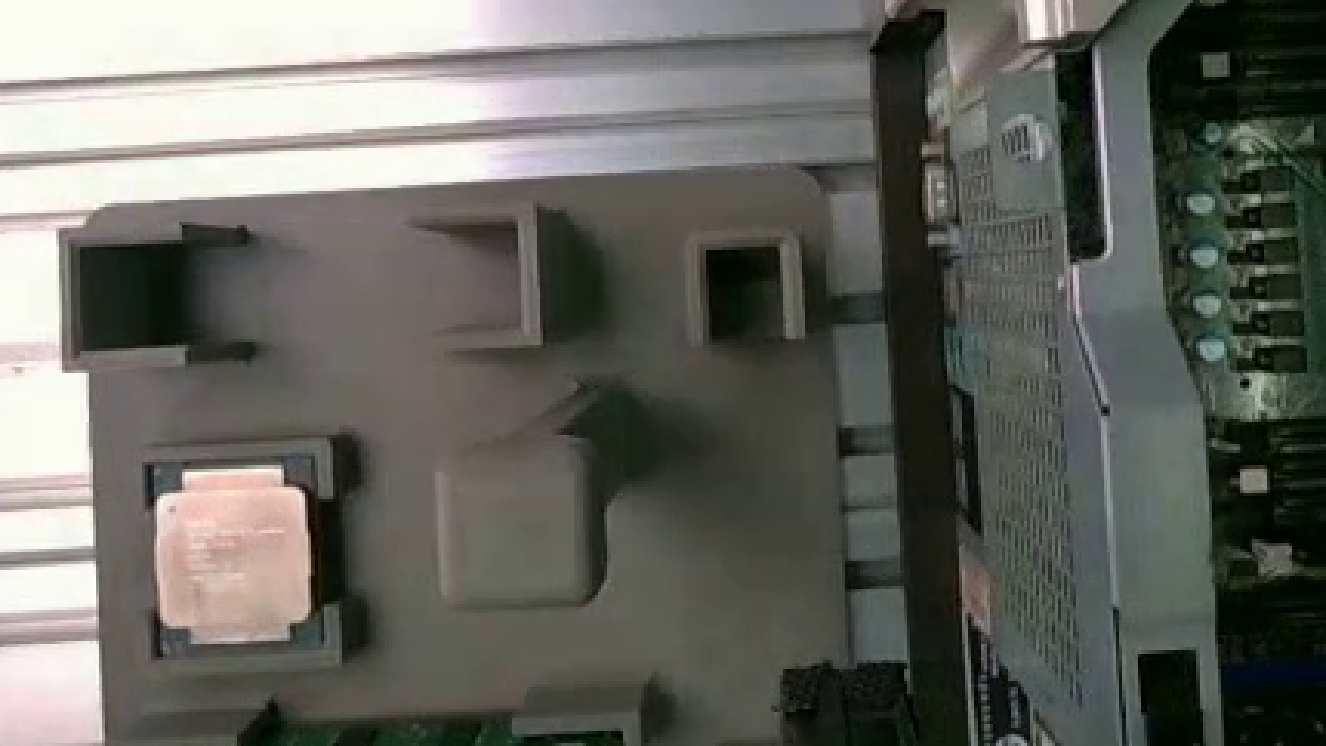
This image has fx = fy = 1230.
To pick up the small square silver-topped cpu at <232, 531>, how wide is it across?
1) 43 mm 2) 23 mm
1) 43 mm
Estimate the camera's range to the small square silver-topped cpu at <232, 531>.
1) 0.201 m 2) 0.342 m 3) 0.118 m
2) 0.342 m
